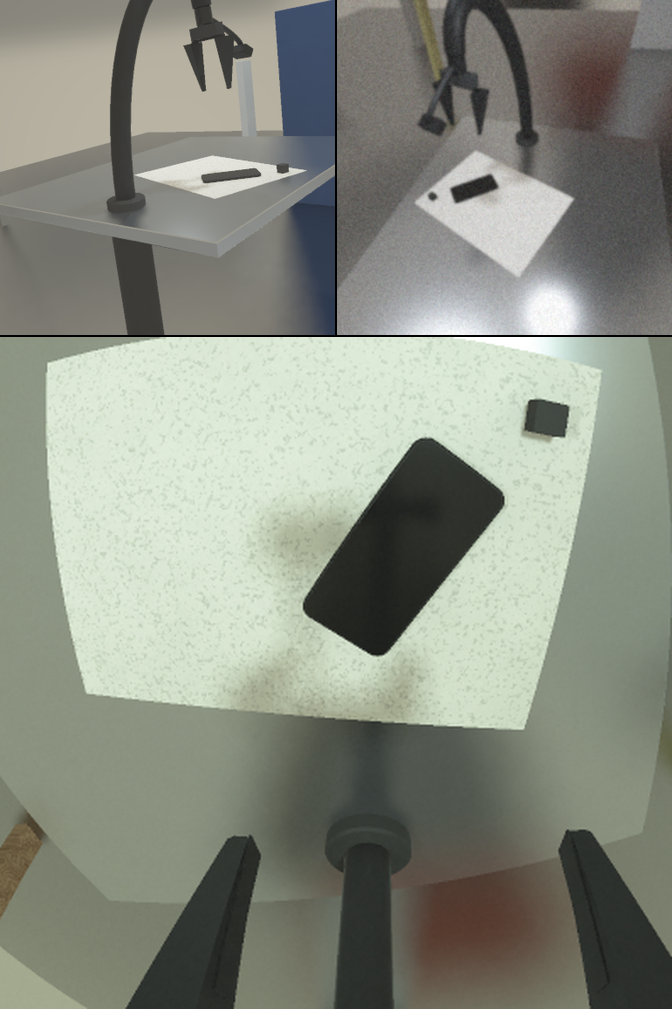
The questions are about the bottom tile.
[request] Tell me the distance from the viewpoint to the cube at column 547, row 417.
[reply] 22.3 cm.
[request] Tell me the distance from the viewpoint to the phone at column 404, row 548.
[reply] 29.1 cm.
[request] Tell me the distance from the viewpoint to point column 86, row 566.
[reply] 32.9 cm.
[request] Tell me the distance from the viewpoint to point column 502, row 705.
[reply] 35.4 cm.
